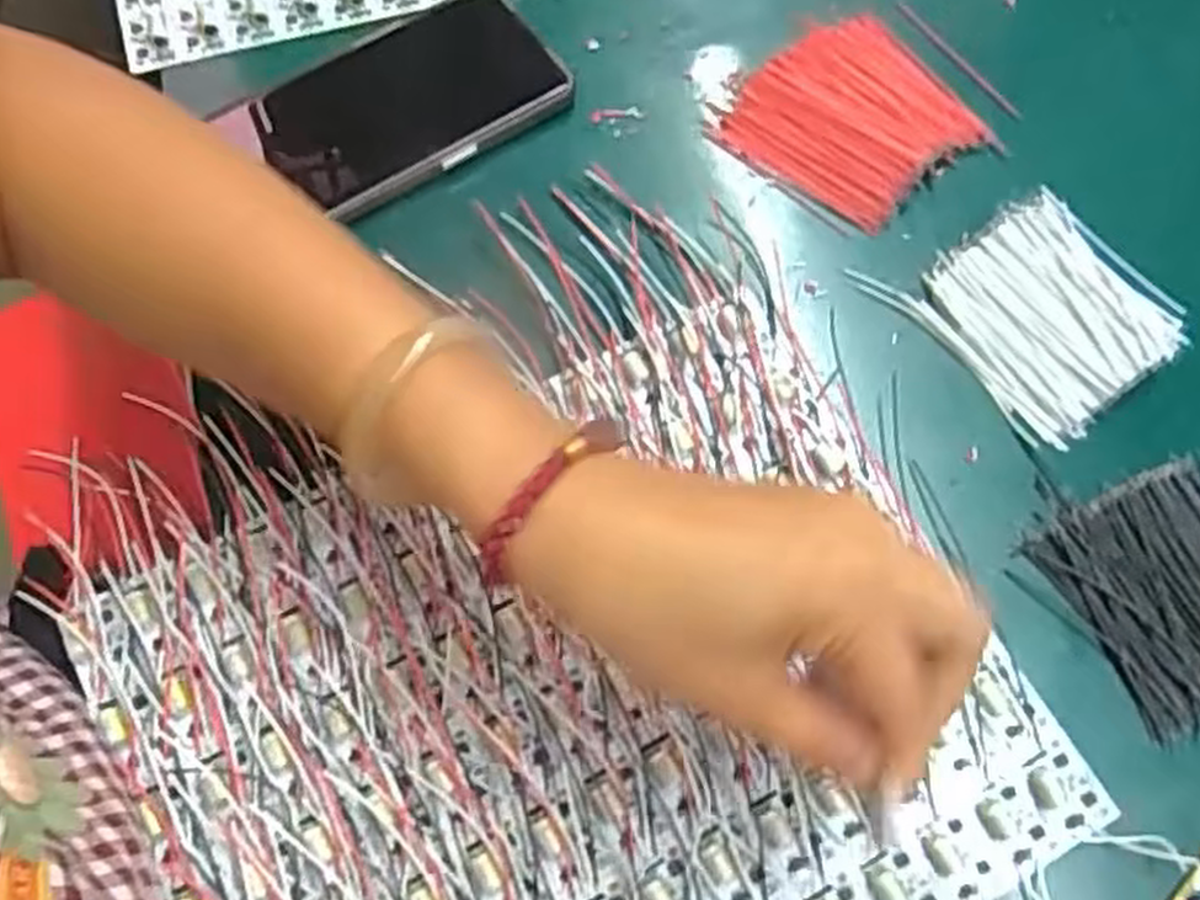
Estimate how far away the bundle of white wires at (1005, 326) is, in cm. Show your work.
Edge pixels: (863, 273), (1064, 451)
Physical size ≈ 10.8 cm
Size in the image = √((1064 − 863)² + (451 − 273)²) = 268 px
Focal length ≈ 970 px
Distance from the camera = focal length × physical size / size in the image = 970 × 10.8 / 268 = 39.1 cm
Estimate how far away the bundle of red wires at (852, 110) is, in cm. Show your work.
Edge pixels: (767, 59), (905, 200)
Physical size ≈ 8.6 cm
Size in the image = √((905 − 767)² + (200 − 59)²) = 197 px
Distance from the camera = focal length × physical size / size in the image = 970 × 8.6 / 197 = 42.3 cm
